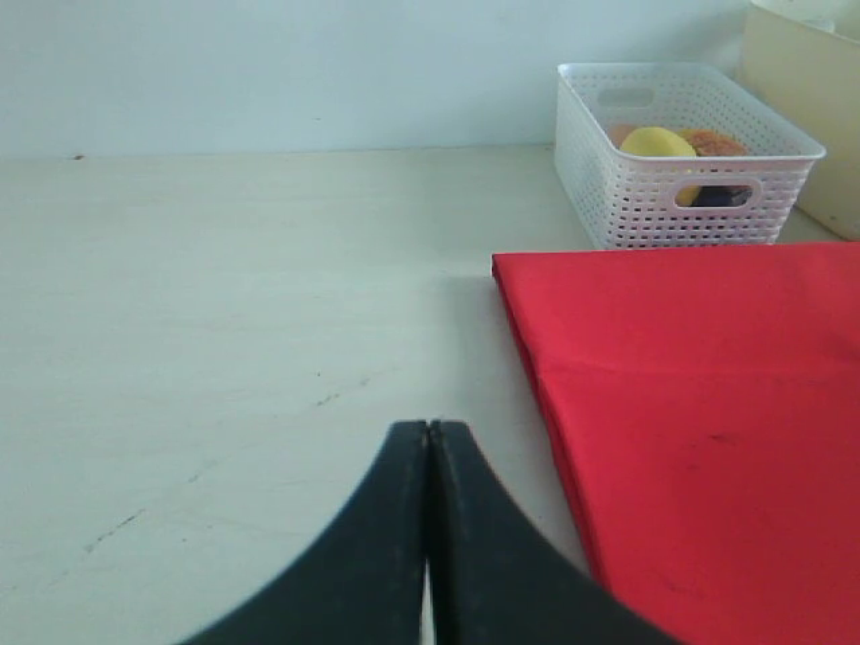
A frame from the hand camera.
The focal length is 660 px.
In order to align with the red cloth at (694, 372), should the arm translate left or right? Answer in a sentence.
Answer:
Relative to the end effector, the red cloth at (694, 372) falls on the right.
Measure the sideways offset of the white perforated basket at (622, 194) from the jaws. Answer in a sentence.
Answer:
Taken left-right from the claw, the white perforated basket at (622, 194) is located 13.4 centimetres to the right.
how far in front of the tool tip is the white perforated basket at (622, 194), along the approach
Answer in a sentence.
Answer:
Projected onto the approach axis, the distance from the fingertips to the white perforated basket at (622, 194) comes to 35.6 centimetres.
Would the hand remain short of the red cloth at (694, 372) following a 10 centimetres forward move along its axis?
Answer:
yes
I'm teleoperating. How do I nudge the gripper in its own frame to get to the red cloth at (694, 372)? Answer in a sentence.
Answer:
Using the gripper's own axes, the move from the fingertips to the red cloth at (694, 372) is 14.8 centimetres to the right, 10.2 centimetres down and 23.4 centimetres forward.
